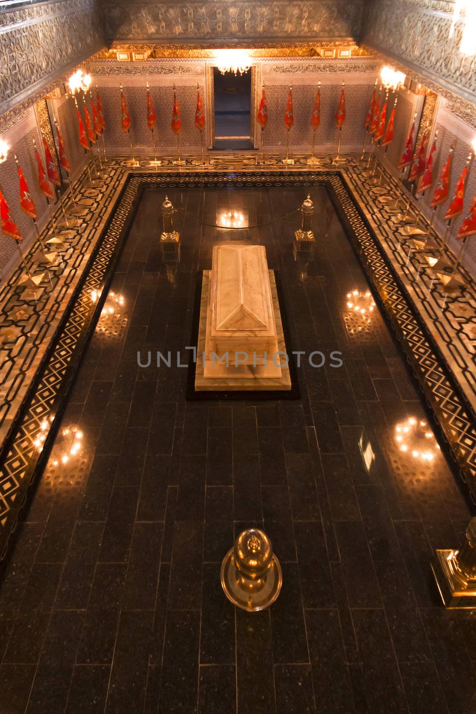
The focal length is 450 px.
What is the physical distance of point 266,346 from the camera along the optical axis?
14.2 ft

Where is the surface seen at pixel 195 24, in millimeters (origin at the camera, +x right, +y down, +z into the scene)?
(-777, -6092, 8164)

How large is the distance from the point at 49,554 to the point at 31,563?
12cm

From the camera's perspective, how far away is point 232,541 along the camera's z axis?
3148 millimetres

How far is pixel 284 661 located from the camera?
102 inches

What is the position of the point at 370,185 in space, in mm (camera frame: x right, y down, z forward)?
(2508, -3228, 8398)

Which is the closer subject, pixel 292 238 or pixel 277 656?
pixel 277 656

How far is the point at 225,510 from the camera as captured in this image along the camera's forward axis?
3338 millimetres

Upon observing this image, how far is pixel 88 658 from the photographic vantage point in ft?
8.53

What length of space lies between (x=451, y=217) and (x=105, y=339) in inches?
186

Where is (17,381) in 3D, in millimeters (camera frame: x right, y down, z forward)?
(-2147, 236, 4328)

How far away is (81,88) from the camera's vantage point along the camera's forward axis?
8.27 metres

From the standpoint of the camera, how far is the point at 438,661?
102 inches

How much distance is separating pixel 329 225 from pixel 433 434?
14.0ft

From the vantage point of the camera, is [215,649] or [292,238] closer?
[215,649]

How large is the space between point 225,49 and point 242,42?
44 centimetres

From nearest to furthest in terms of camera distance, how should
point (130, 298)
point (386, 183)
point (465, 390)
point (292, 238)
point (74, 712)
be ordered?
1. point (74, 712)
2. point (465, 390)
3. point (130, 298)
4. point (292, 238)
5. point (386, 183)

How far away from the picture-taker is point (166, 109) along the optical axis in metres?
9.42

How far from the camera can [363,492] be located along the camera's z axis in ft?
11.3

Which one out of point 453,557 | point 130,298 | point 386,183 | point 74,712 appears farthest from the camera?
point 386,183

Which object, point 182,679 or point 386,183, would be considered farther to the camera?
point 386,183

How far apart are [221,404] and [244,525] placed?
124 centimetres

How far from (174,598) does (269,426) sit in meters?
1.59
